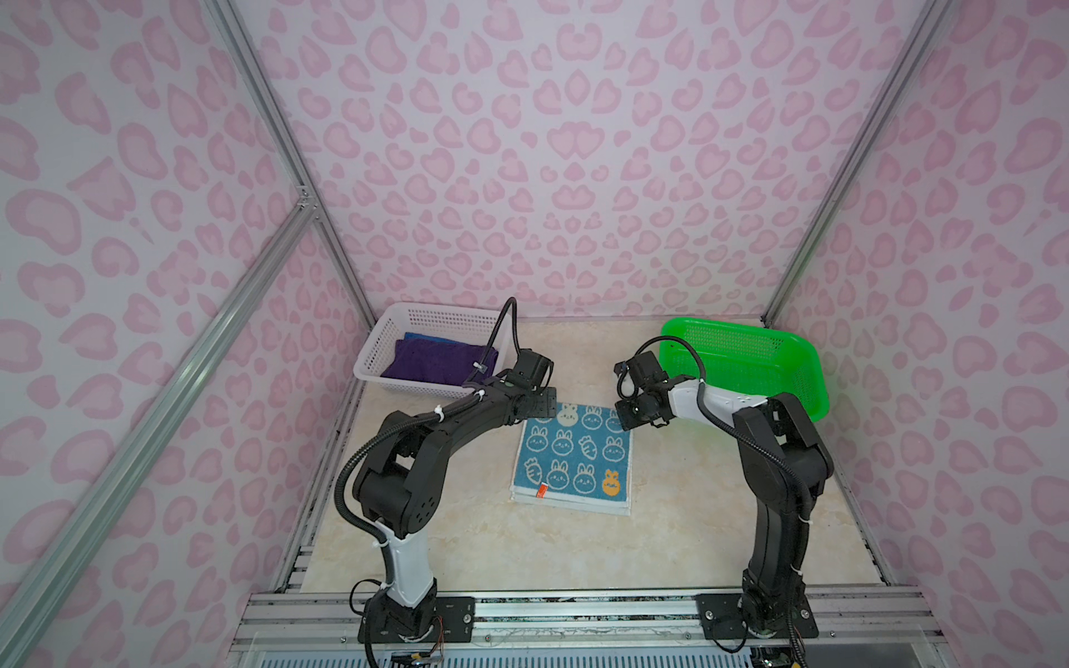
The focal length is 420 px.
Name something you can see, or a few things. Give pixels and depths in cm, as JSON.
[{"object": "blue towel", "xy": [408, 335], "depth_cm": 116.8}, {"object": "purple towel", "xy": [415, 360], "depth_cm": 108.4}, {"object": "aluminium base rail", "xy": [260, 619], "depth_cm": 76.7}, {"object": "left diagonal aluminium strut", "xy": [132, 458], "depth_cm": 52.9}]
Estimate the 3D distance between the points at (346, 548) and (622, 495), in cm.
57.2
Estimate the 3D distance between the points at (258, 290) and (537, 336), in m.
0.667
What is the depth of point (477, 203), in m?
0.990
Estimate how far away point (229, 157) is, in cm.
73.8
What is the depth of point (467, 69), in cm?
79.0
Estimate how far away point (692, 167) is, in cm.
93.3
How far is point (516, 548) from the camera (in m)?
0.835
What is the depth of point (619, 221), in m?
1.030
